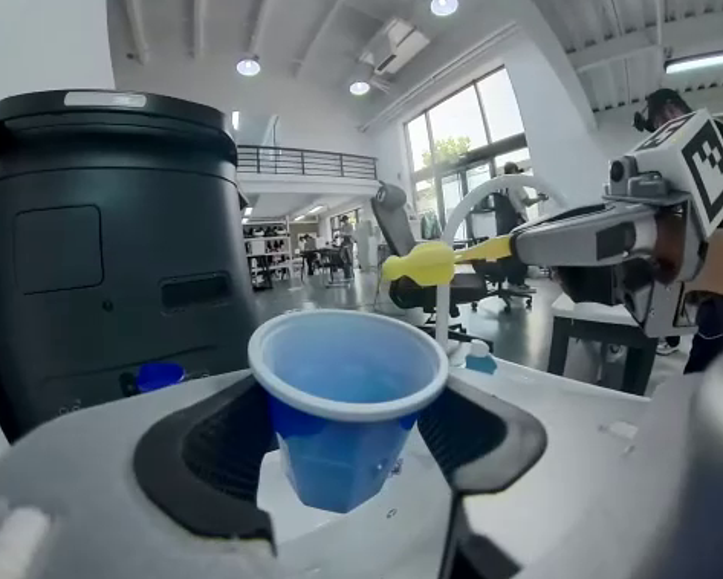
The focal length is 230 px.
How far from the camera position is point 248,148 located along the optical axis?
4.40 metres

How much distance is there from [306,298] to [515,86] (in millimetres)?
5177

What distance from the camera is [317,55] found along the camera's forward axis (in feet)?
11.57

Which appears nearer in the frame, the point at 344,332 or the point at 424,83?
the point at 344,332

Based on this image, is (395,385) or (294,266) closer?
(395,385)

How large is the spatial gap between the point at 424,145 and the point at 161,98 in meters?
6.32

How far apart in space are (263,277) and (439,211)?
444.1cm

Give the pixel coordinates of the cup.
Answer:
(344, 402)

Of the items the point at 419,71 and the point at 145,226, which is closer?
the point at 145,226

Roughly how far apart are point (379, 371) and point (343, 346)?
24 mm

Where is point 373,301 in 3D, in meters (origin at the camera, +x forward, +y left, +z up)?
(3.052, -0.162, -0.162)

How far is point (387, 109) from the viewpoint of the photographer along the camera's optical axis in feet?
15.71

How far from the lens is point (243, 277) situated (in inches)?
17.23

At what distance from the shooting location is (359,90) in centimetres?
440.8

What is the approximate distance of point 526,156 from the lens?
3.51 meters

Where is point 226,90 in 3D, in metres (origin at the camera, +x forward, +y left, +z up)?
(3.424, 2.929, 4.307)

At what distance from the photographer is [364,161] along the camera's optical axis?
19.906 ft

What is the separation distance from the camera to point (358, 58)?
3731 mm
